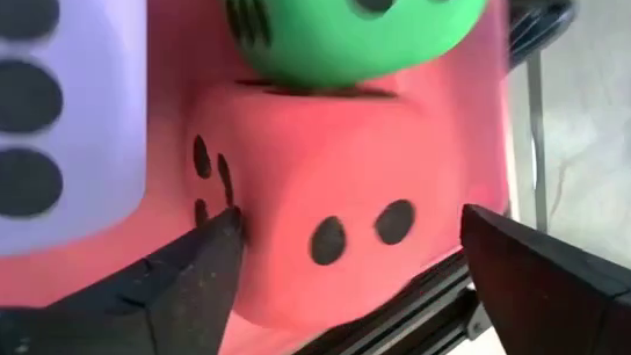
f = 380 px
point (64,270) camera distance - 0.169 m.
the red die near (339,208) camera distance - 0.110 m.
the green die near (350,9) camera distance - 0.103 m.
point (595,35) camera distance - 1.572 m.
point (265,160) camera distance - 0.103 m.
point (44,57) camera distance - 0.078 m.
